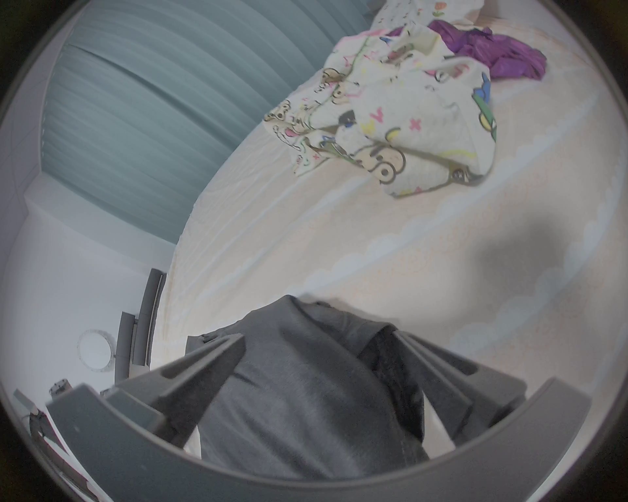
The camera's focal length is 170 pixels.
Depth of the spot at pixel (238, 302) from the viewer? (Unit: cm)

20.8

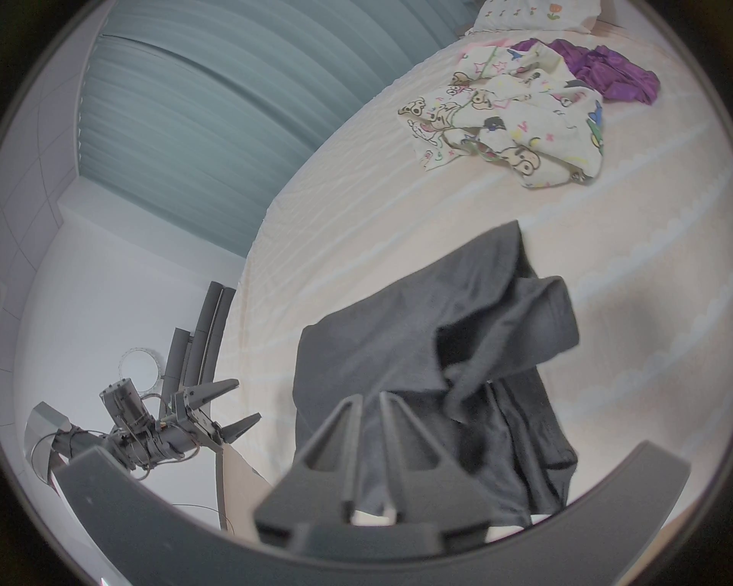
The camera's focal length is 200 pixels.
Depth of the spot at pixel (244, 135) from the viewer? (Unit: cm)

107.5

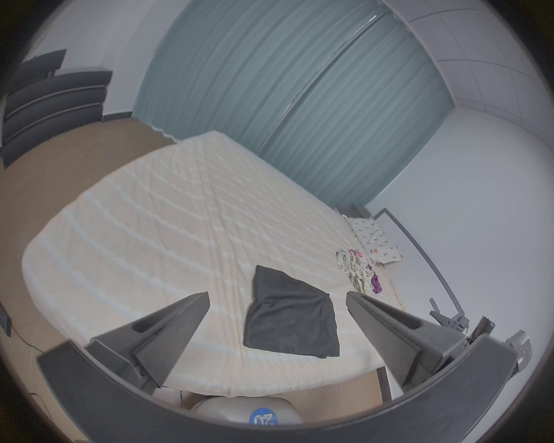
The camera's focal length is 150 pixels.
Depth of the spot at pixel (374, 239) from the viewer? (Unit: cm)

138.0

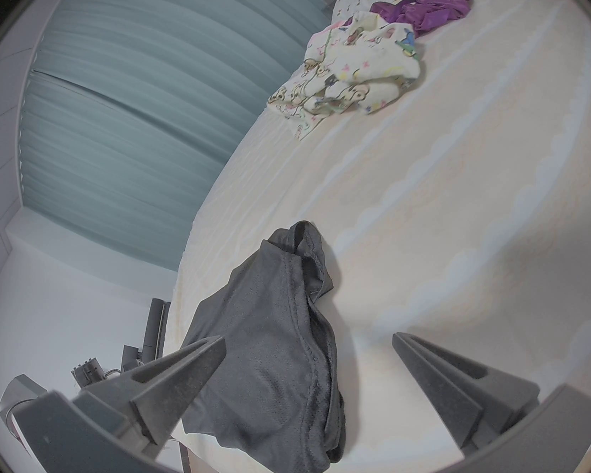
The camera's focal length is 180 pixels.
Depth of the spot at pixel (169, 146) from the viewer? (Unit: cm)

128.3

